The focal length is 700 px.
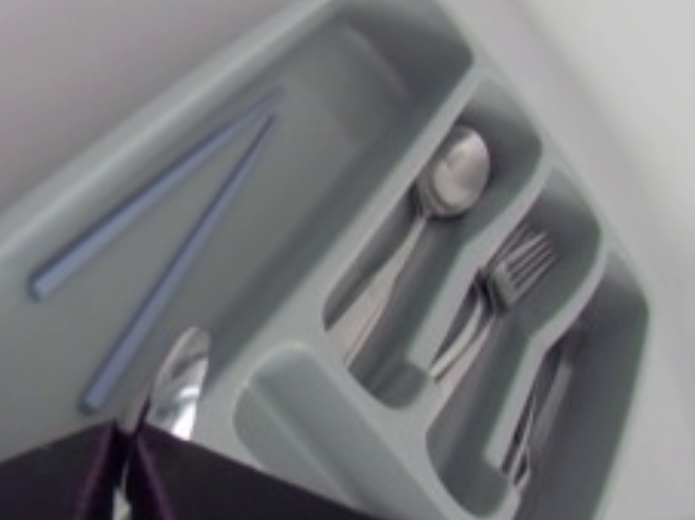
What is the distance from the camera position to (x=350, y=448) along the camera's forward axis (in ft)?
0.84

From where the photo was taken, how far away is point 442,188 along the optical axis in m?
0.38

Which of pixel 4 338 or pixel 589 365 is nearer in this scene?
pixel 4 338

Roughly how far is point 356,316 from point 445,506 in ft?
0.32

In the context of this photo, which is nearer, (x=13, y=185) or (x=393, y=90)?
(x=13, y=185)

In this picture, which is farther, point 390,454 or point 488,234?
point 488,234

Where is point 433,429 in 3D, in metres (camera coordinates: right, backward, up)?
(0.044, -0.330, -0.080)

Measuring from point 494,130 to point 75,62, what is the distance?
0.24m

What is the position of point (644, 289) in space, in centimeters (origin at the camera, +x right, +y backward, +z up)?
(19.8, -42.9, -1.8)

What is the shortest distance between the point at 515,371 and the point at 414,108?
0.497 feet

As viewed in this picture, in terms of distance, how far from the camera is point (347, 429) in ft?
0.83

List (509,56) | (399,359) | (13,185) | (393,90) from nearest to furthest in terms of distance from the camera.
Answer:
(13,185), (399,359), (393,90), (509,56)

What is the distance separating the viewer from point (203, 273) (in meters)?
0.28

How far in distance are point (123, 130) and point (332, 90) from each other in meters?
0.18

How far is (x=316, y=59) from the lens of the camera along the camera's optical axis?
38.1 cm

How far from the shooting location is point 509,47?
57.8 centimetres

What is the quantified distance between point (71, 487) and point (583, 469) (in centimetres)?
33.5

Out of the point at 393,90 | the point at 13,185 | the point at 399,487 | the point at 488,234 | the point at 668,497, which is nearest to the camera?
the point at 13,185

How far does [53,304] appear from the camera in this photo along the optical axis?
0.23 meters

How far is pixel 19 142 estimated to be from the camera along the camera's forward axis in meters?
0.24

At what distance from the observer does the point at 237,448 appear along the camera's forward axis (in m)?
0.21

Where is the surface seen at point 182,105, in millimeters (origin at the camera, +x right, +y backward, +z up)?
(-58, -241, 56)

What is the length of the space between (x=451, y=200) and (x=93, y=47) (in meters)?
0.21
